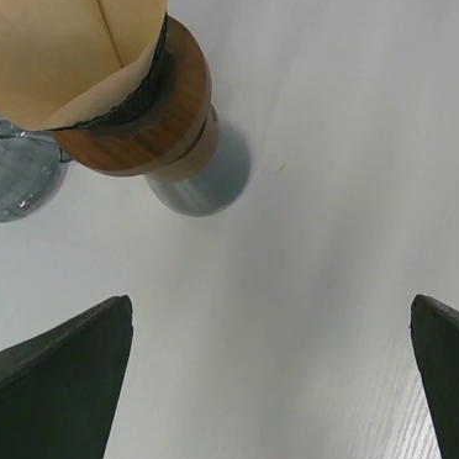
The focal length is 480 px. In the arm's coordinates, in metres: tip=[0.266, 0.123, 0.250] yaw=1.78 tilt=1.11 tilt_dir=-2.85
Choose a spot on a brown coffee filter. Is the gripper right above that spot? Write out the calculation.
Brown coffee filter: pixel (49, 33)
Where the gripper would land: (324, 337)
Gap right in the image ~ -0.119 m
Gap up in the image ~ 0.143 m
Image right, in the arm's axes = (cos(yaw), sin(yaw)) = (cos(1.78), sin(1.78)) = (-0.208, 0.978)
Image up, in the arm's axes = (-sin(yaw), cos(yaw)) = (-0.978, -0.208)
Move = gap right * image right + gap up * image up = -0.119 * (-0.208, 0.978) + 0.143 * (-0.978, -0.208) = (-0.115, -0.146) m
Target = tip + move = (0.266, 0.123) + (-0.115, -0.146) = (0.151, -0.023) m
Length of the move = sqrt((-0.115)**2 + (-0.146)**2) = 0.186 m
Lined up (within 0.02 m)? 0.186 >= 0.02, so no
